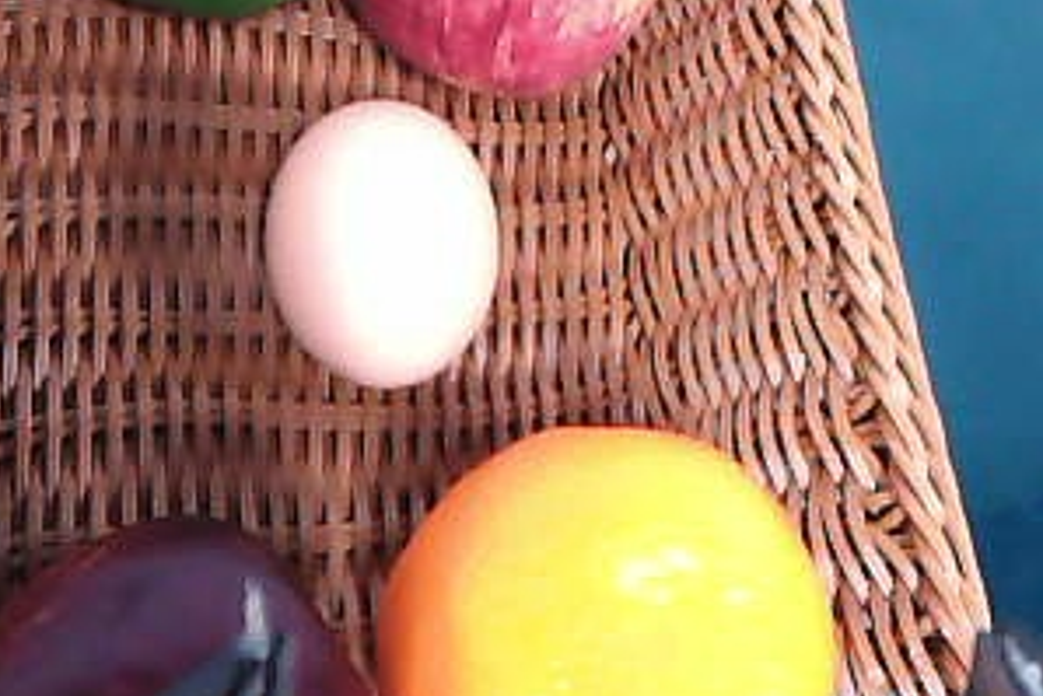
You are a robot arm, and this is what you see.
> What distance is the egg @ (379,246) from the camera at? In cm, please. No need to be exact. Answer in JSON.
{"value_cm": 29}
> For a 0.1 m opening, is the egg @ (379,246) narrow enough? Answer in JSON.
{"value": true}
